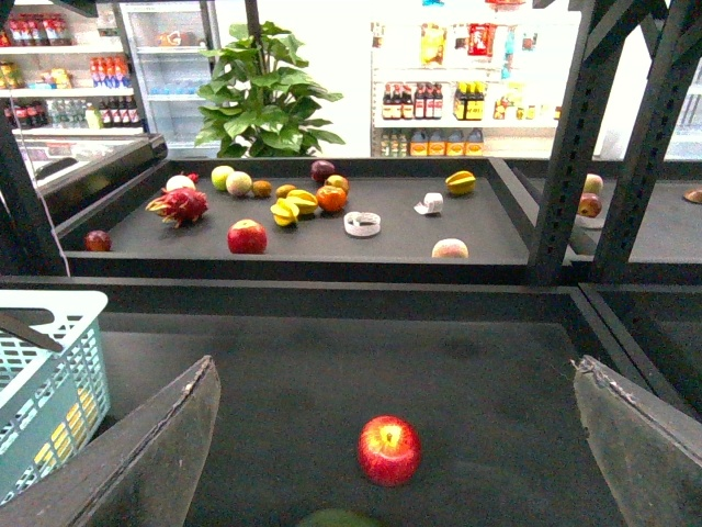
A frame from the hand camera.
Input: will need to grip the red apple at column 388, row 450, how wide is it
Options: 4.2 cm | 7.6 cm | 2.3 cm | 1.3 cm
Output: 7.6 cm
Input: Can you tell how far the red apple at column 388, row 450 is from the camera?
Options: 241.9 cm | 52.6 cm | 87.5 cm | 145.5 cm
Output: 52.6 cm
